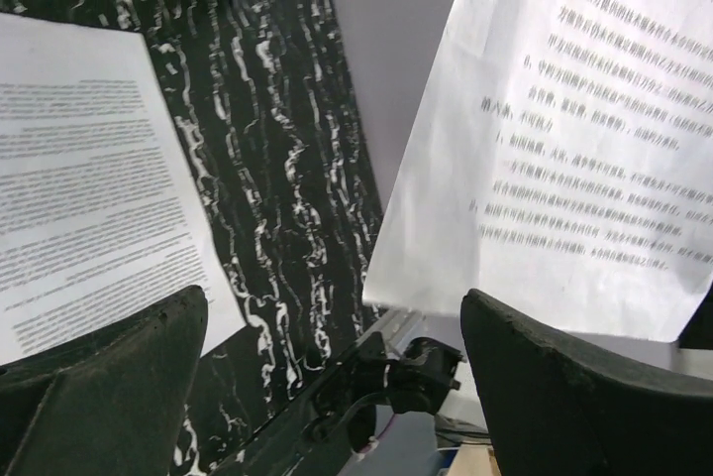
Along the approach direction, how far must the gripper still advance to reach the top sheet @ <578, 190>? About 1.8 inches
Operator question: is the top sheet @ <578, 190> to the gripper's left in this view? No
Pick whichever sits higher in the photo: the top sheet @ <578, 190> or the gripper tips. The top sheet @ <578, 190>
